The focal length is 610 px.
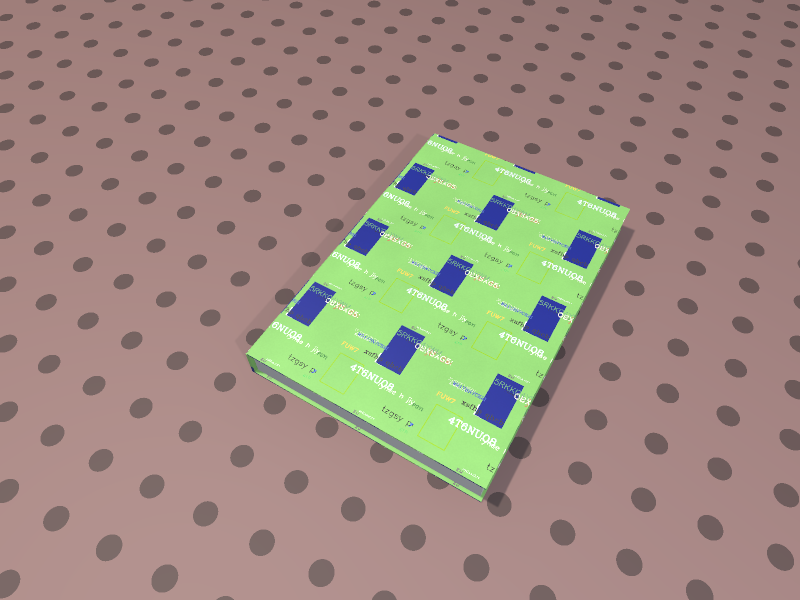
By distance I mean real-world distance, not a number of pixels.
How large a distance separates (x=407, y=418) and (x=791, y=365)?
0.21m

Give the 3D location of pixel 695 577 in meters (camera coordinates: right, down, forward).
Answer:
(0.129, 0.121, 0.266)

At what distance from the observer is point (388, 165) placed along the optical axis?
1.362ft

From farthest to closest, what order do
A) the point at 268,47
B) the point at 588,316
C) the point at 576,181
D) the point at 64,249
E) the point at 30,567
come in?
1. the point at 268,47
2. the point at 576,181
3. the point at 64,249
4. the point at 588,316
5. the point at 30,567

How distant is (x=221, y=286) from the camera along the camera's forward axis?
355 millimetres

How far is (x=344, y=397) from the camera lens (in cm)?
29.4

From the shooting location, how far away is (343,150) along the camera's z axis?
42.3 centimetres

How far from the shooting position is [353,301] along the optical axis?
1.071 feet

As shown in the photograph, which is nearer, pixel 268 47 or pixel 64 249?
pixel 64 249

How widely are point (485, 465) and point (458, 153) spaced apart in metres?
0.21

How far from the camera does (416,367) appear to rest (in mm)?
303

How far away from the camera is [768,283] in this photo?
0.36 m

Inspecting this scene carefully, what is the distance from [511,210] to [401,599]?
219 mm

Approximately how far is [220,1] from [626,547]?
1.710 feet

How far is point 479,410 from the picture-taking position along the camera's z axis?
29.0 cm

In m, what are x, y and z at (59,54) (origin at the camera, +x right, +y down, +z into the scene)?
(-0.271, -0.195, 0.487)
